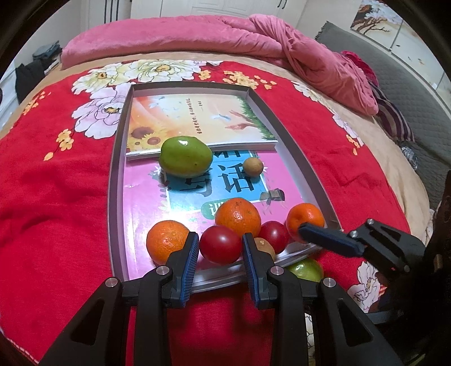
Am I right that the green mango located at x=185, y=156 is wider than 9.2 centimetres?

No

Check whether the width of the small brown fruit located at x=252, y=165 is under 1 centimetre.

No

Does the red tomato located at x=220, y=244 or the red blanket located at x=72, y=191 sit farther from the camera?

The red blanket

